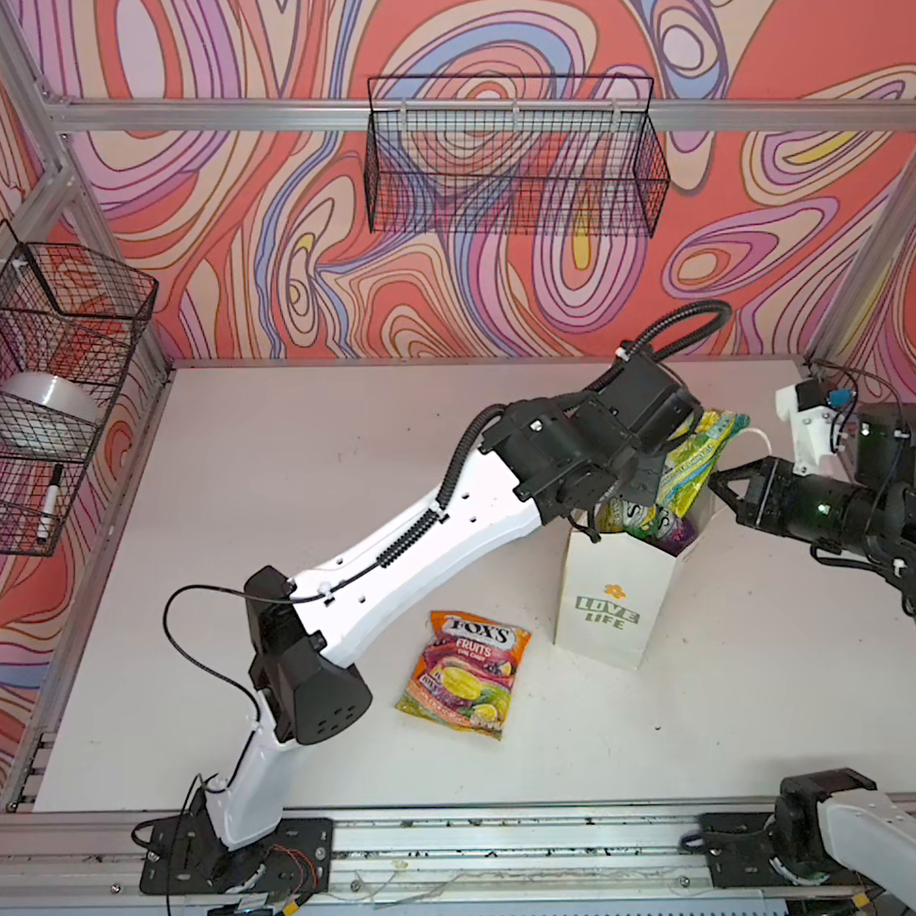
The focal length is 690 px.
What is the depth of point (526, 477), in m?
0.483
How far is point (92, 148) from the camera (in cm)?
96.4
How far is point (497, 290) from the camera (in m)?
1.180
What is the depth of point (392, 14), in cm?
85.5
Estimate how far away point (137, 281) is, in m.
0.869
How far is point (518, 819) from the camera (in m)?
0.783
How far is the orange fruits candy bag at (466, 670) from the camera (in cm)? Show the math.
Edge pixels: (417, 656), (514, 684)
Physical size ≈ 12.5 cm
Size in the image = sqrt((514 - 417)^2 + (684 - 656)^2) = 101 px
Depth = focal length * physical size / size in the image = 690 * 12.5 / 101 = 85.4 cm
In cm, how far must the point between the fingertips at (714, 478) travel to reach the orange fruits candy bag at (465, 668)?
37.9
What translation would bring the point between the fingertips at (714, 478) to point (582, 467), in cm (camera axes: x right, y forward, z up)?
-17.5, -22.4, 2.4
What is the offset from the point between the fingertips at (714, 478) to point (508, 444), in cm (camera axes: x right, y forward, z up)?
-22.6, -20.8, 4.0
